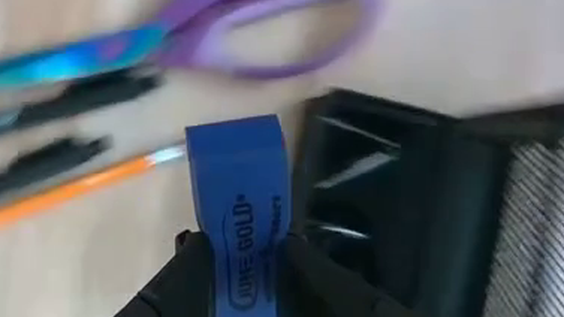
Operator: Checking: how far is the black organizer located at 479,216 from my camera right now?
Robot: 214 millimeters
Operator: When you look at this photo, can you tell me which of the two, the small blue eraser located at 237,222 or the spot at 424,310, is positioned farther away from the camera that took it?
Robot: the spot at 424,310
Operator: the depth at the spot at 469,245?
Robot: 213 millimeters
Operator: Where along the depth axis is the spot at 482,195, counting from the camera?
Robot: 213 millimeters
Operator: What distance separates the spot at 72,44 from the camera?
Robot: 198 millimeters
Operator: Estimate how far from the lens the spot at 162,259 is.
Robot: 210 millimeters
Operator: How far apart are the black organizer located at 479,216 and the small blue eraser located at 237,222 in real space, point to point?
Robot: 146 millimeters
